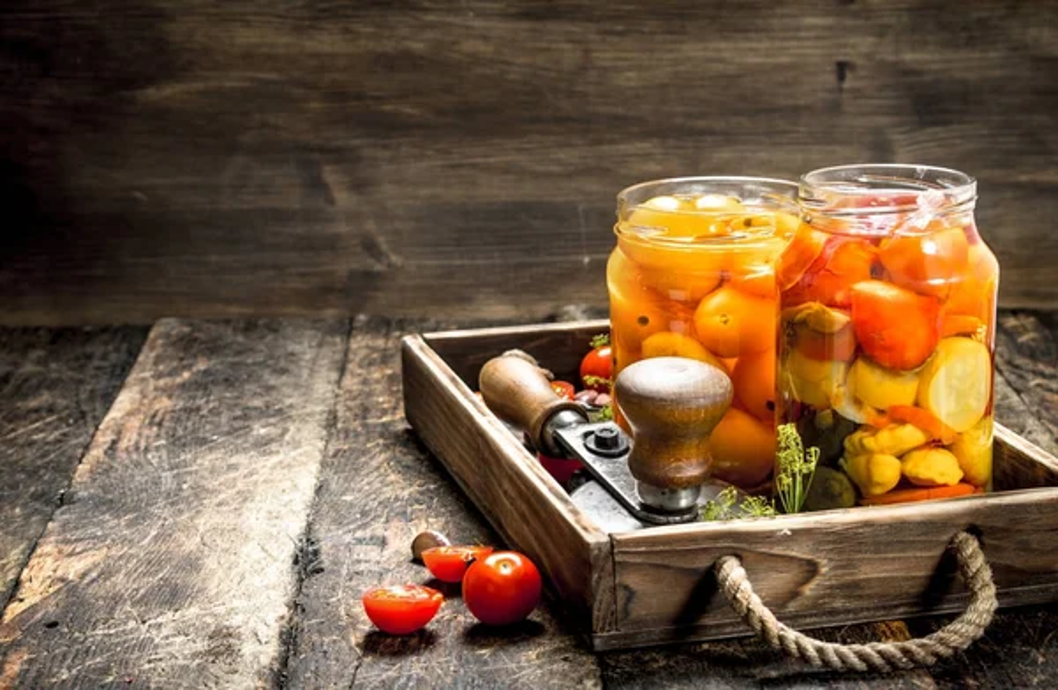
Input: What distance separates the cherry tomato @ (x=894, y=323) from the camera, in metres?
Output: 1.140 metres
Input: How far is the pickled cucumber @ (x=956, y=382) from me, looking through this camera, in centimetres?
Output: 115.3 centimetres
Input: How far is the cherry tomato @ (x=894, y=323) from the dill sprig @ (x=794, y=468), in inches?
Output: 3.7 inches
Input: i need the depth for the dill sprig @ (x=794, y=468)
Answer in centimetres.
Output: 117.4 centimetres
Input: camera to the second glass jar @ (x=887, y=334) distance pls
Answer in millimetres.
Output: 1142 millimetres
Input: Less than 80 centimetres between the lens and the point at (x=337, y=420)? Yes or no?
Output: No
